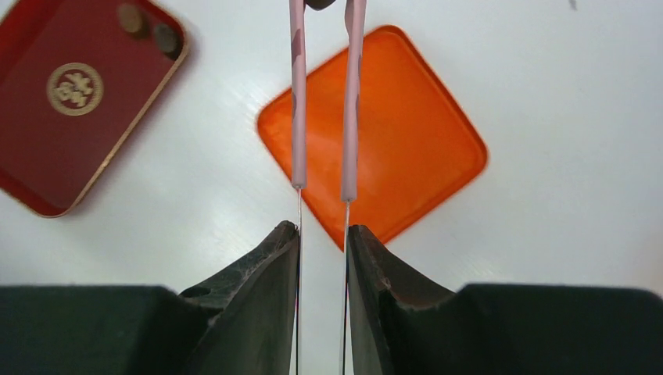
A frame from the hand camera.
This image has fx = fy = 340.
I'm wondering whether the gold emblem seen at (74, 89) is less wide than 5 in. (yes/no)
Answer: Yes
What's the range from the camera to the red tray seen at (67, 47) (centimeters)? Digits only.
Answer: 34.7
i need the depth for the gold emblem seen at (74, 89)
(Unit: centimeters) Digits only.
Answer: 34.8
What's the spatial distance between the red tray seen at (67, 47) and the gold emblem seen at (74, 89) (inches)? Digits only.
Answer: 1.8
